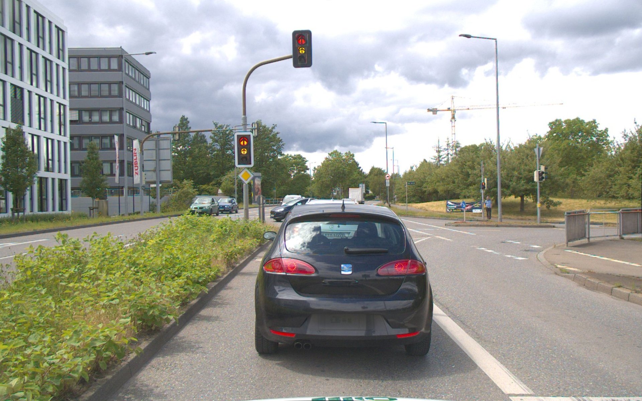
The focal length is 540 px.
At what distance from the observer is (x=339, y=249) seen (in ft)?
17.3

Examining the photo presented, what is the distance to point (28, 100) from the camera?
152ft

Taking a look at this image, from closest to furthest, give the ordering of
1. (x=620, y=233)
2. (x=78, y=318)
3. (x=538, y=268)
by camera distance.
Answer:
(x=78, y=318)
(x=538, y=268)
(x=620, y=233)

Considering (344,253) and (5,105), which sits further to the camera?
(5,105)

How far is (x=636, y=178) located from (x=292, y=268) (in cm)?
4588

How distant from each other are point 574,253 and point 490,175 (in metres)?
32.3

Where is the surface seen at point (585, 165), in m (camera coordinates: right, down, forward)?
(29.74, -3.41, 61.84)

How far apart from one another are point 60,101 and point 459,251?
1878 inches

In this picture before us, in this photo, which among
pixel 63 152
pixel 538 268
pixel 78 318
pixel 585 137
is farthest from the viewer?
pixel 585 137

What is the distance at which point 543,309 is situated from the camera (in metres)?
7.64

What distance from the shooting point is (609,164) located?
4997 centimetres

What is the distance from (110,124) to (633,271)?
7109 cm

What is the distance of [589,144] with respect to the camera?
62.5m

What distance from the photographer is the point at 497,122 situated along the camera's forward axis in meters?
31.2

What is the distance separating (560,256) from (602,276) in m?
4.37

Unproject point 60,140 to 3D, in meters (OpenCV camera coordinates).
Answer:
(-25.59, -5.24, 51.87)

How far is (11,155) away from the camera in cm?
3399

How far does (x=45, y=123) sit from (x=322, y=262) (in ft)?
171

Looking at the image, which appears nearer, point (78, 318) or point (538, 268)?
point (78, 318)

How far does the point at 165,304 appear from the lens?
6.40 metres

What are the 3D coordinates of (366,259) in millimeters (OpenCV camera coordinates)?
(361, 526, 4785)

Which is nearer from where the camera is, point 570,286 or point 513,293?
point 513,293

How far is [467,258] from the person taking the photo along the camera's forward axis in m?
14.2
